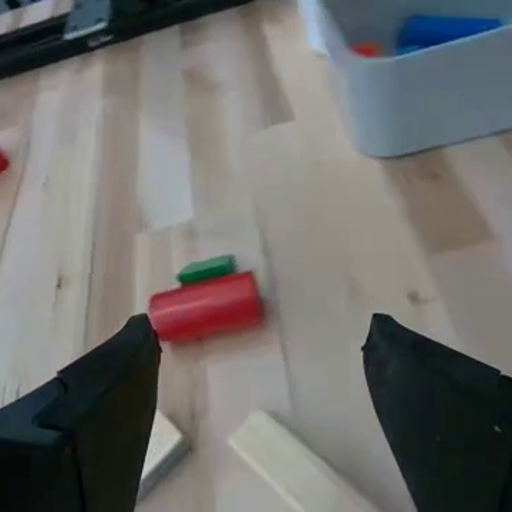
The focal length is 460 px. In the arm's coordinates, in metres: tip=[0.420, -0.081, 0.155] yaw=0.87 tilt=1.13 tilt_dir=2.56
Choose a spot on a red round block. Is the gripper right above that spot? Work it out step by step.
Red round block: pixel (202, 307)
Where the gripper would land: (313, 498)
Gap right in the image ≈ -0.046 m
Gap up in the image ≈ 0.097 m
Image right, in the arm's axes = (cos(yaw), sin(yaw)) = (cos(0.87), sin(0.87)) = (0.645, 0.764)
Image up, in the arm's axes = (-sin(yaw), cos(yaw)) = (-0.764, 0.645)
Move = gap right · image right + gap up · image up = -0.046 · (0.645, 0.764) + 0.097 · (-0.764, 0.645) = (-0.104, 0.027) m
Goal = tip + move = (0.420, -0.081) + (-0.104, 0.027) = (0.316, -0.054) m
Length of the move = √((-0.104)² + 0.027²) = 0.107 m
Lined up (within 0.02 m)? 0.107 ≥ 0.02, so no
